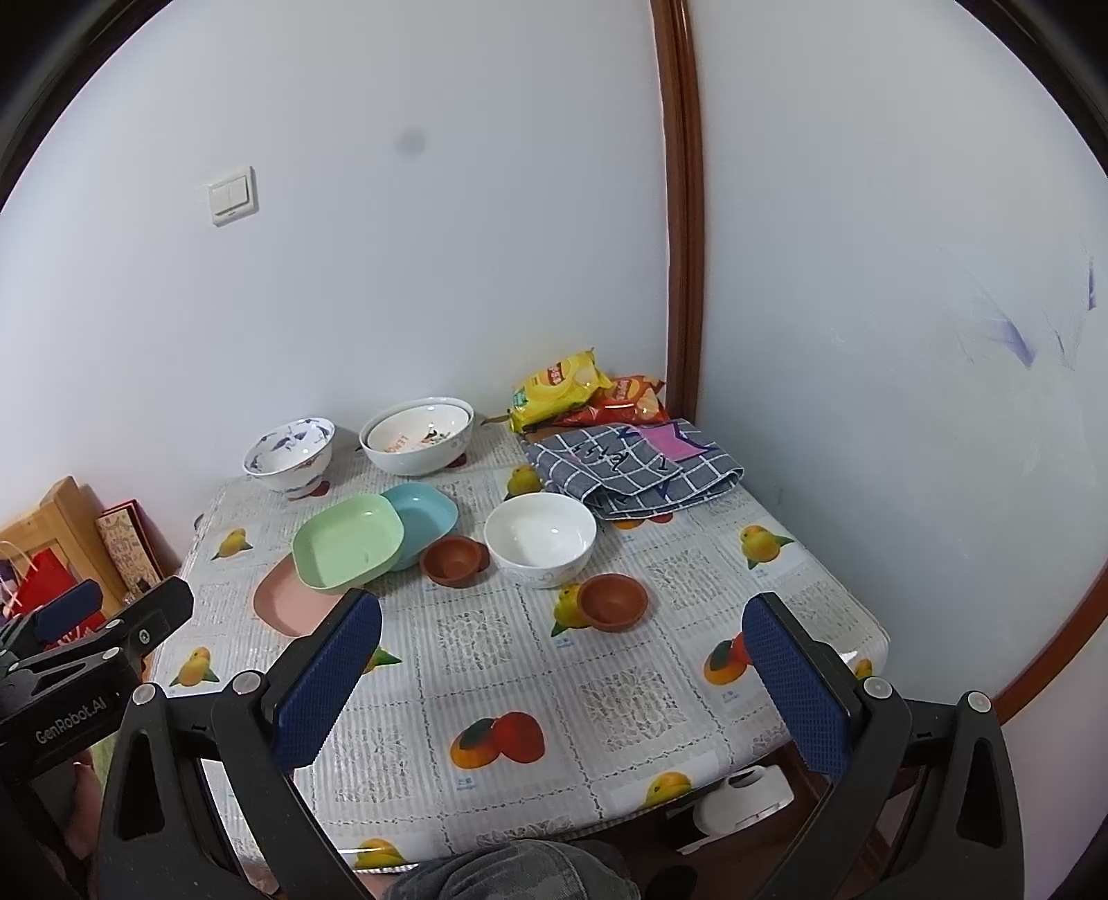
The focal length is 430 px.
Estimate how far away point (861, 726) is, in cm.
5.5
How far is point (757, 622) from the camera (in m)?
0.099
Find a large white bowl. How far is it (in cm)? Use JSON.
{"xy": [540, 538], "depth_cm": 50.7}
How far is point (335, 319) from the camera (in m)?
0.621
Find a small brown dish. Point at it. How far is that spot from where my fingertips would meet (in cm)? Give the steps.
Where the fingertips would meet: at (566, 589), depth ≈ 12.9 cm
Small brown dish: at (609, 601), depth ≈ 43.0 cm
Forward = object depth - fingertip depth = 43.0 - 12.9 = 30.1 cm
Right of the fingertips ≈ 4.8 cm
Down from the fingertips ≈ 9.8 cm
Straight-line distance = √(forward² + right² + down²) = √(30.1² + 4.8² + 9.8²) = 32.0 cm
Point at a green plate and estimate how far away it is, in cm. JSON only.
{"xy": [347, 545], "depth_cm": 47.3}
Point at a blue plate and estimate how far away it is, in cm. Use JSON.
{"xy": [429, 514], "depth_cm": 56.0}
